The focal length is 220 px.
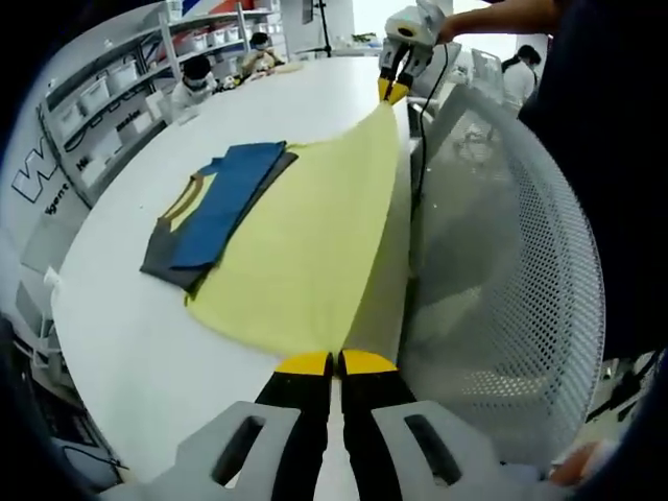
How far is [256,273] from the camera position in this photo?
9.78 inches

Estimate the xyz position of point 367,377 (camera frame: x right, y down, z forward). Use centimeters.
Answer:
(1.2, 5.3, 8.0)

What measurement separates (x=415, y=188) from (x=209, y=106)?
3.695 ft

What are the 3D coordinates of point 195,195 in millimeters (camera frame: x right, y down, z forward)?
(-273, -104, 352)

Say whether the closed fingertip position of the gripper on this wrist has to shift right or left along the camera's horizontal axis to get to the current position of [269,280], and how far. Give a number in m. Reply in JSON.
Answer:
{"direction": "left", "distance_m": 0.075}

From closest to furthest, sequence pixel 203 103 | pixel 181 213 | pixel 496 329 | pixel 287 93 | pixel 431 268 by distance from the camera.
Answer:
pixel 496 329 < pixel 431 268 < pixel 181 213 < pixel 287 93 < pixel 203 103

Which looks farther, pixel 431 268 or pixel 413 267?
pixel 413 267

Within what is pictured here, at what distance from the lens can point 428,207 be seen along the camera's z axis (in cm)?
28.1

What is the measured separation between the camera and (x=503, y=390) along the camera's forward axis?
0.270 ft

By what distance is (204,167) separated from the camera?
40.9 cm

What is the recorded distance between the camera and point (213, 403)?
0.539ft

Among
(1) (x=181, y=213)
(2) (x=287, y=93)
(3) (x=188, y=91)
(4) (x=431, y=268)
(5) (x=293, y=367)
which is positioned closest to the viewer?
(5) (x=293, y=367)

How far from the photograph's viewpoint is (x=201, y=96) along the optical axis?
3.730 ft

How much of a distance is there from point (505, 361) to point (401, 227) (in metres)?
0.207

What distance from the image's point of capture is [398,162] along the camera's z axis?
356 mm

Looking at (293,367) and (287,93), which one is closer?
(293,367)

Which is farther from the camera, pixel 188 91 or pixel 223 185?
pixel 188 91

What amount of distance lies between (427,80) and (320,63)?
85.2cm

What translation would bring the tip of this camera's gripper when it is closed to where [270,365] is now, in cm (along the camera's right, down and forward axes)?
(-6.4, 6.4, 6.6)

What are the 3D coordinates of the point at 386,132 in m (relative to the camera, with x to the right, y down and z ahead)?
(0.064, -0.155, 0.258)

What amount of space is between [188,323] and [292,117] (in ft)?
1.764

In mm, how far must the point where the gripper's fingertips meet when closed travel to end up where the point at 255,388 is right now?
129

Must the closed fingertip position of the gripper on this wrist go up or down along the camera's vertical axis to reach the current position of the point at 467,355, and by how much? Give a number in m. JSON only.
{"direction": "down", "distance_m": 0.027}

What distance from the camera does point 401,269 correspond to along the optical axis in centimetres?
24.2

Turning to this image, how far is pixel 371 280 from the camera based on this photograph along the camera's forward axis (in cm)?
23.8

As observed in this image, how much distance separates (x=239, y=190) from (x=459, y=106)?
38.6 centimetres

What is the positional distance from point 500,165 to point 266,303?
0.293 m
